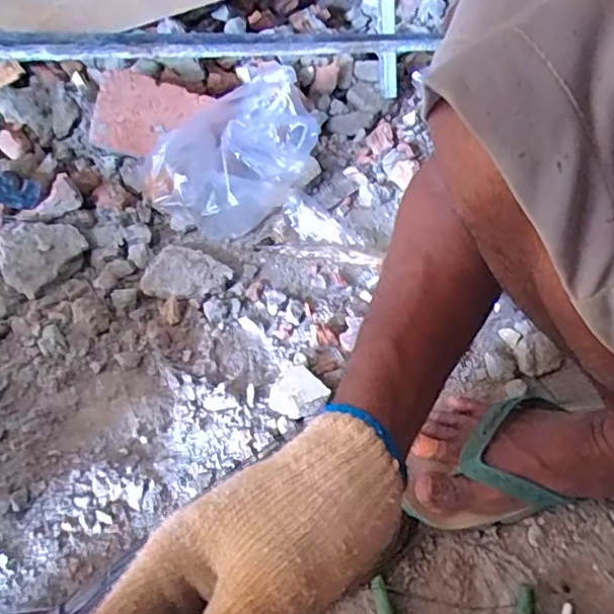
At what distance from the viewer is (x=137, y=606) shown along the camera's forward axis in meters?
0.217

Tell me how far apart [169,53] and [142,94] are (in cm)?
20.4

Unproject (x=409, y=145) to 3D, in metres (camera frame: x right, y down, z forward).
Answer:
(0.164, -0.258, 0.919)

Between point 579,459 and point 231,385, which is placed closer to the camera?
point 579,459

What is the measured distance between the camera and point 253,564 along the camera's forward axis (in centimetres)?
21.5

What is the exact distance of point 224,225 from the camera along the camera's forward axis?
0.754 metres

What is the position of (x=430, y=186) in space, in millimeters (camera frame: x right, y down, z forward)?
(84, -82, 394)

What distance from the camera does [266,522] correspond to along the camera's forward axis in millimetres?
228

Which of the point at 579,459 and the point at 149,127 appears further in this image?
the point at 149,127

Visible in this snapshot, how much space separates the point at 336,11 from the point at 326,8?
0.044 m

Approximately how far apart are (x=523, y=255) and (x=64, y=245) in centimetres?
56.9

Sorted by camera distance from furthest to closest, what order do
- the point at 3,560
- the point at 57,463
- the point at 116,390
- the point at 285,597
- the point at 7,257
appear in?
the point at 7,257 > the point at 116,390 > the point at 57,463 > the point at 3,560 > the point at 285,597

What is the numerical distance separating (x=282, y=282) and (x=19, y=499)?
1.189 feet

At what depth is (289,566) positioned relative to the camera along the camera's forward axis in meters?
0.214

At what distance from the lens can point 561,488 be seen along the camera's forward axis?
0.475 metres

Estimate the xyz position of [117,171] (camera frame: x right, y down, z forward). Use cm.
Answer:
(-25.2, -17.9, 76.4)

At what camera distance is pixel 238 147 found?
0.728 m

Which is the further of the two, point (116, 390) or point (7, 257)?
point (7, 257)

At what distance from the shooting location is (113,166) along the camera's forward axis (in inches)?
30.02

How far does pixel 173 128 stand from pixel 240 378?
352mm

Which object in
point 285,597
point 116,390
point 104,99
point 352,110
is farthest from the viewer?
point 352,110

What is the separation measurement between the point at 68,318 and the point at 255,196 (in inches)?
11.23

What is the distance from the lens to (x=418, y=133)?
0.942m
